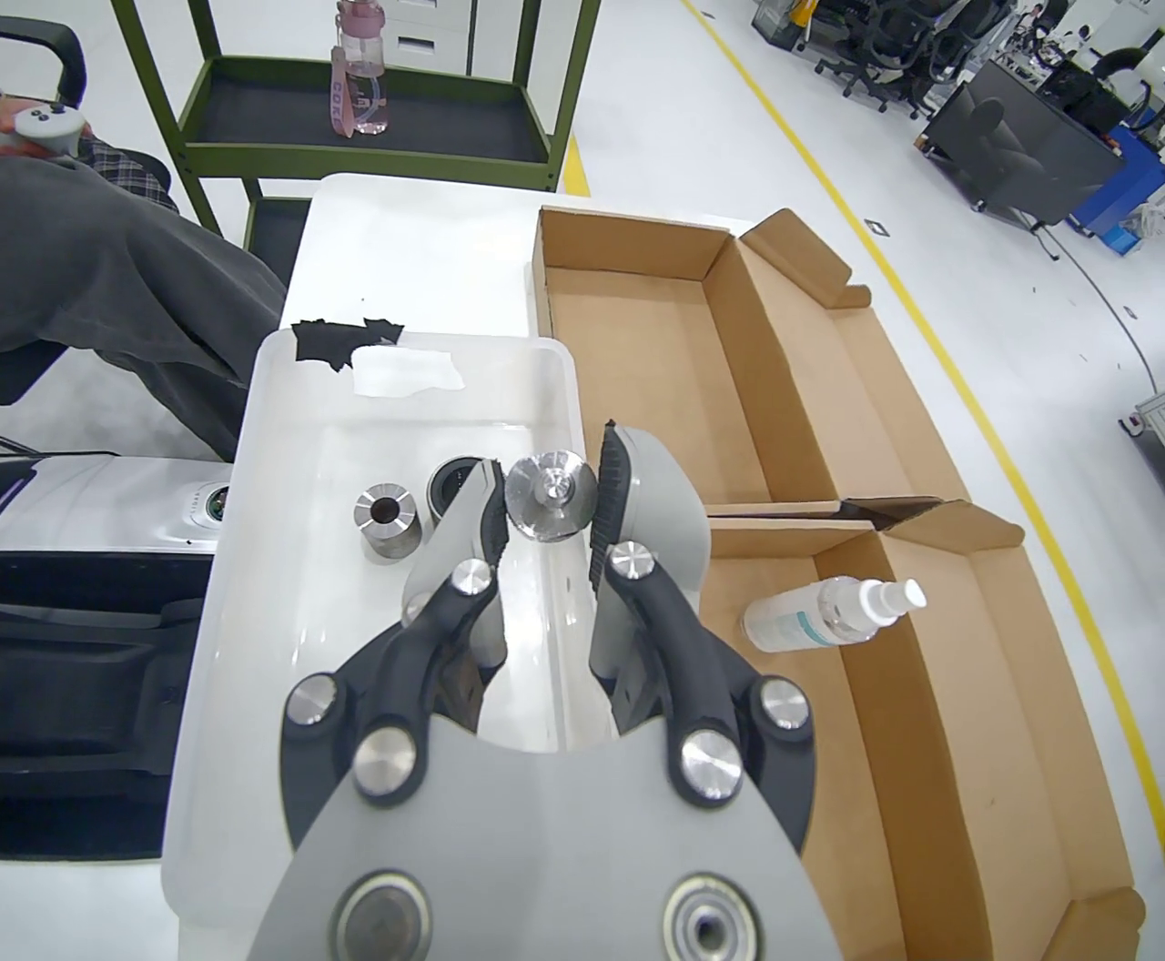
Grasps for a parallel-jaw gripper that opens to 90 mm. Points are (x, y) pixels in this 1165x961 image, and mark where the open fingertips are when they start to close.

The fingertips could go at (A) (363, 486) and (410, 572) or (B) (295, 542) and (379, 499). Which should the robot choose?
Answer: A

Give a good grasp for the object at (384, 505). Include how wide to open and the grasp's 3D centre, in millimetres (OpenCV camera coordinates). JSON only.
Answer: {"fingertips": [[350, 545], [431, 506]], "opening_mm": 58, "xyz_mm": [-122, 42, 303]}

